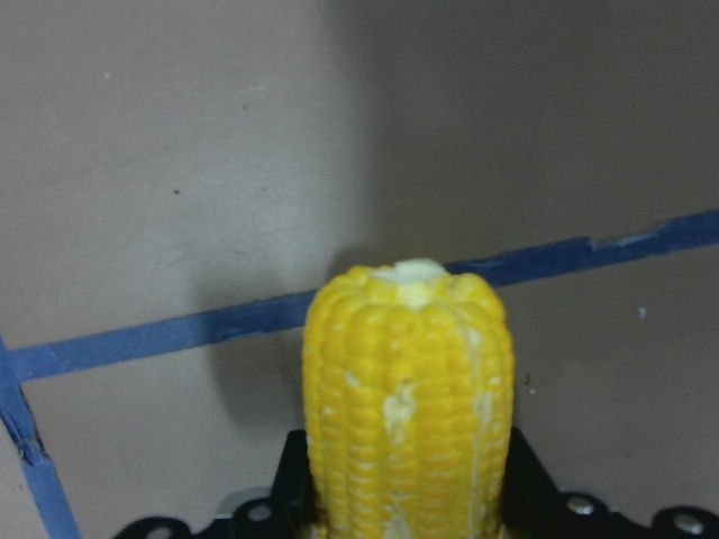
The spot at column 244, row 444 sits 16.1 cm from the camera.
The spot at column 301, row 511 sits 12.1 cm from the camera.
The spot at column 444, row 298 sits 11.2 cm from the camera.
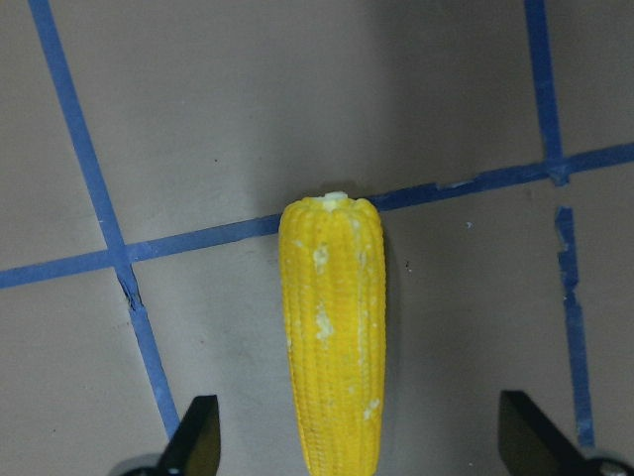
The spot at column 581, row 260 sits 24.9 cm from the camera.
The spot at column 228, row 27 sits 22.4 cm from the camera.
The spot at column 46, row 272 sits 25.1 cm from the camera.
